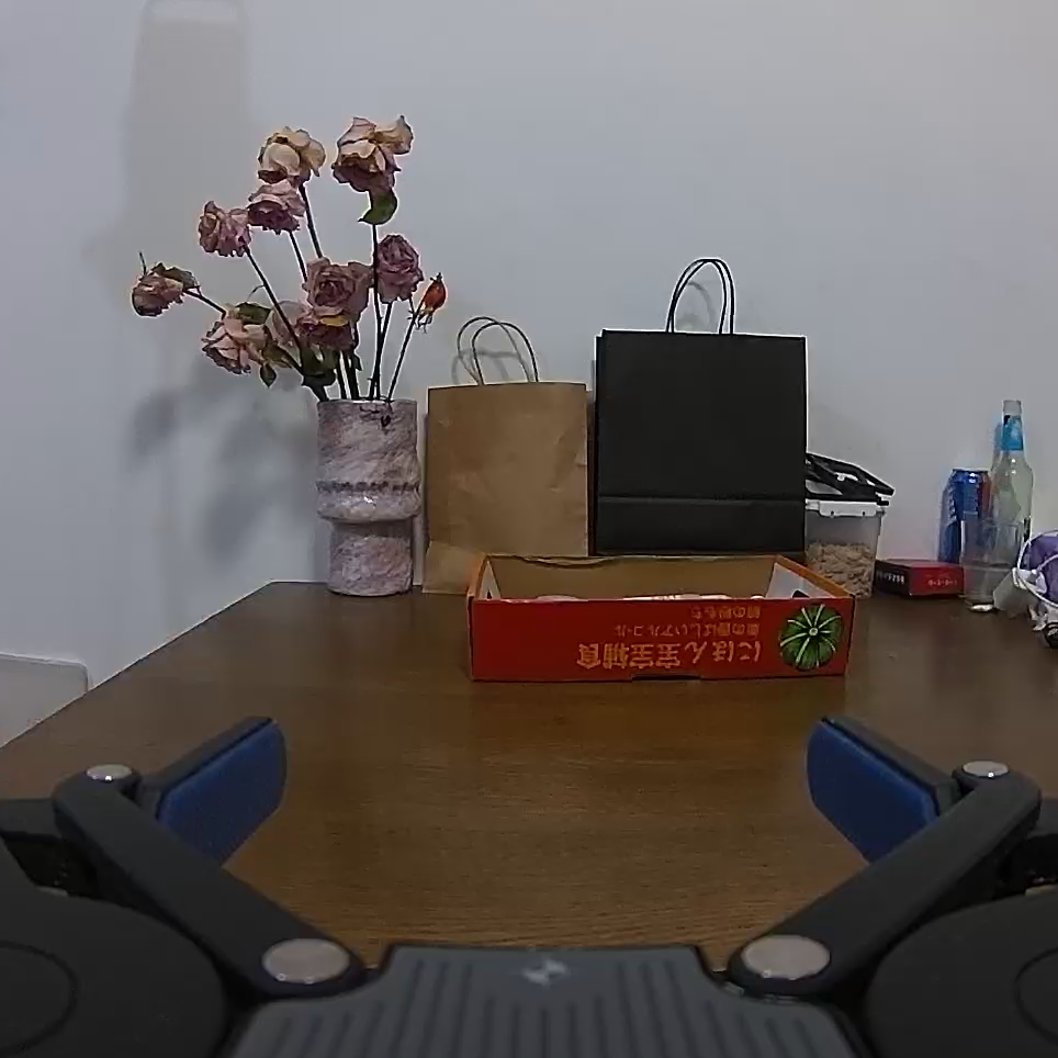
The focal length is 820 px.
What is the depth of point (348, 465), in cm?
96.2
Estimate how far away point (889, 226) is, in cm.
103.5
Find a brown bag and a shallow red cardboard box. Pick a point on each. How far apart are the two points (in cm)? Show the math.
Brown bag: pixel (507, 449), depth ≈ 102.1 cm
Shallow red cardboard box: pixel (617, 618), depth ≈ 66.1 cm
Difference across the image ≈ 19.9 cm
Depth difference = 102.1 - 66.1 = 36.0 cm
Distance = sqrt(difference across the image^2 + depth difference^2) = sqrt(19.9^2 + 36.0^2) = 41.1 cm
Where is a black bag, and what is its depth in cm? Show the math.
Location: (702, 419)
Opposite edges: (595, 406), (806, 408)
Apparent size = sqrt((806 - 595)^2 + (408 - 406)^2) = 211 px
True size ≈ 25.6 cm
Distance = focal length * true size / apparent size = 820 * 25.6 / 211 = 99.5 cm
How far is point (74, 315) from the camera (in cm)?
107.1
